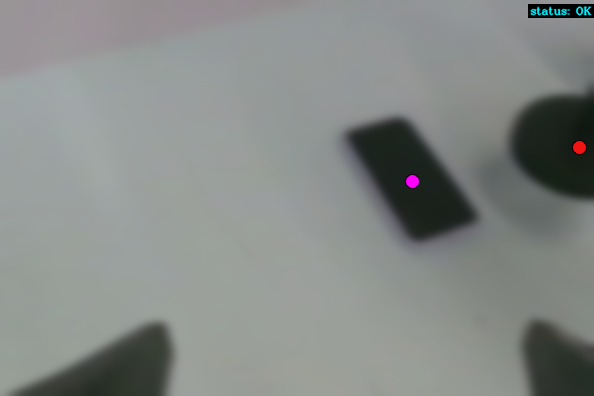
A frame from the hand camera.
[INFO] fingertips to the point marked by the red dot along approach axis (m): 0.291
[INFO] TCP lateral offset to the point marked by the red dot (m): 0.184 to the right
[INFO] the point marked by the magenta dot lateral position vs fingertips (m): 0.055 to the right
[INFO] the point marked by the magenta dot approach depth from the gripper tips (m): 0.318
